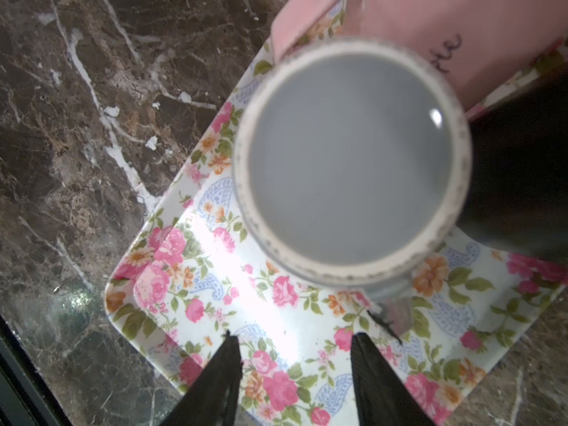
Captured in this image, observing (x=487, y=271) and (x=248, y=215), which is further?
(x=487, y=271)

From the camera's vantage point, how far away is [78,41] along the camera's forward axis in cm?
18.6

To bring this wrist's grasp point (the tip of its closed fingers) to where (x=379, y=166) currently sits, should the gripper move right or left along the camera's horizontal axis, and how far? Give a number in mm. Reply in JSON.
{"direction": "right", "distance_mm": 18}

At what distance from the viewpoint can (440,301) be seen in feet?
0.474

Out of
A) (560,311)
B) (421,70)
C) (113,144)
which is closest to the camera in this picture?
(421,70)

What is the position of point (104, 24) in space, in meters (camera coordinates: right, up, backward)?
(-0.131, 0.130, -0.182)

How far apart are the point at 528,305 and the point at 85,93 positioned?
1.058 ft

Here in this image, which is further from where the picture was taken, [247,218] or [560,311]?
[560,311]

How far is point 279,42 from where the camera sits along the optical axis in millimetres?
102

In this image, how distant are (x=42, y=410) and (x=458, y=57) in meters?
0.345

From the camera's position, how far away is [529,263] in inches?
5.31

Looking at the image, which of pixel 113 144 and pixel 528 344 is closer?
pixel 528 344

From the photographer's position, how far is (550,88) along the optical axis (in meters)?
0.077

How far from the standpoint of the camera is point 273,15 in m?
0.159

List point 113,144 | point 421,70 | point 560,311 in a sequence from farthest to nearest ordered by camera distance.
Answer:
point 113,144
point 560,311
point 421,70

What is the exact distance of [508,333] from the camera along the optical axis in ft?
0.421

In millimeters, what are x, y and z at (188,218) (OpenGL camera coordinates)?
(-67, -4, -173)

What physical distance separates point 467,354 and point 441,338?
1.5 centimetres

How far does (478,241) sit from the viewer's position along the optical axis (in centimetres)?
13.6

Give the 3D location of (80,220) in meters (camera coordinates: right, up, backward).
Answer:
(-0.156, -0.006, -0.193)

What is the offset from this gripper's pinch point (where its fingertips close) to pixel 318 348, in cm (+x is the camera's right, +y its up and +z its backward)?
(1.9, -3.5, -6.4)

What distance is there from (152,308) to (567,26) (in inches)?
9.36

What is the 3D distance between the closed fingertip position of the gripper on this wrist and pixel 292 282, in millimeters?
66

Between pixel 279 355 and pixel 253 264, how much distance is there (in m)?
0.061

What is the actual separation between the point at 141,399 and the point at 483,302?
9.89 inches

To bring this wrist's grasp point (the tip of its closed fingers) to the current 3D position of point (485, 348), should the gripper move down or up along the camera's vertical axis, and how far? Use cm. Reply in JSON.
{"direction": "down", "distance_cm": 2.5}

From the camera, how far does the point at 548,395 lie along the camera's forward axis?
139 mm
